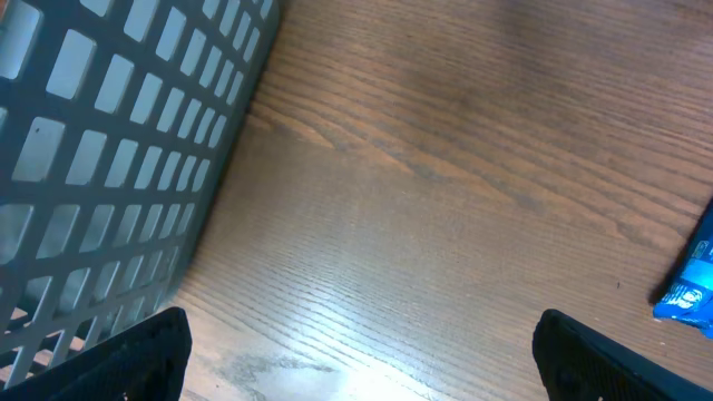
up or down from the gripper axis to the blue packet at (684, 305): Down.
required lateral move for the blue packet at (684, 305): Right.
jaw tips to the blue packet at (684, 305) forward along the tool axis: 13.5 cm.
